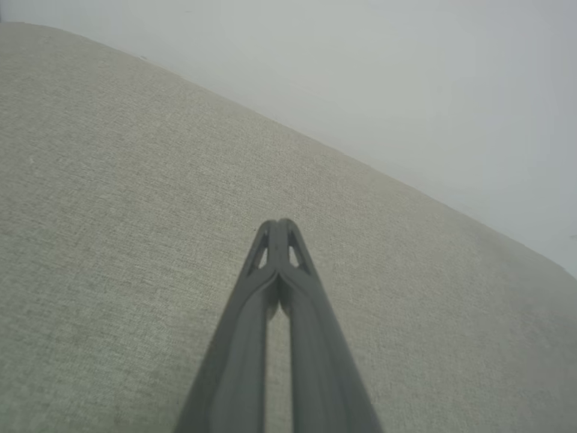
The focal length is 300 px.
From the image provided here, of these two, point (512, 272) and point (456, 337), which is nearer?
point (456, 337)

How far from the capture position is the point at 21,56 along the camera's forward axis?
28.8cm

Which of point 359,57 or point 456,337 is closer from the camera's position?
point 456,337

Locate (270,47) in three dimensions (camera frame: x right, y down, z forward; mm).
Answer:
(-34, -309, 527)

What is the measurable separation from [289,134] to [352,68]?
0.23m

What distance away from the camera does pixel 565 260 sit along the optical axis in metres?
0.81

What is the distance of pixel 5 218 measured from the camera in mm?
172

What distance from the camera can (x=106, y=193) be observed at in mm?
212

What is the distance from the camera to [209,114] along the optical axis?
0.36 meters

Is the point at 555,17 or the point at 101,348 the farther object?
the point at 555,17

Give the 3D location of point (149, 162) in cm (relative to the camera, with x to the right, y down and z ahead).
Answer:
(-11.8, -4.6, 25.1)

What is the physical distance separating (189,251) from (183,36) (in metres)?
0.49

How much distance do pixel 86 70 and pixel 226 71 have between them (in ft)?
0.96

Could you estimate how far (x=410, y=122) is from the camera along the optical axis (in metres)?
0.59

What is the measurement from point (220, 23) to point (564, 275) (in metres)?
0.78

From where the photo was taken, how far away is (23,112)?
0.23 metres

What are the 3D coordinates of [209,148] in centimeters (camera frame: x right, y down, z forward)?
(-8.1, -7.1, 30.3)

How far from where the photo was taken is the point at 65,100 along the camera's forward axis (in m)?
0.26

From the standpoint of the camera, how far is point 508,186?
2.204 feet

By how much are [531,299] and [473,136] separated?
359mm

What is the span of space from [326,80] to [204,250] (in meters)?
0.46

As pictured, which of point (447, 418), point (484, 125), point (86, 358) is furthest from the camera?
point (484, 125)

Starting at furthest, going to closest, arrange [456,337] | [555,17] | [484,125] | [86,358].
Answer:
[484,125]
[555,17]
[456,337]
[86,358]
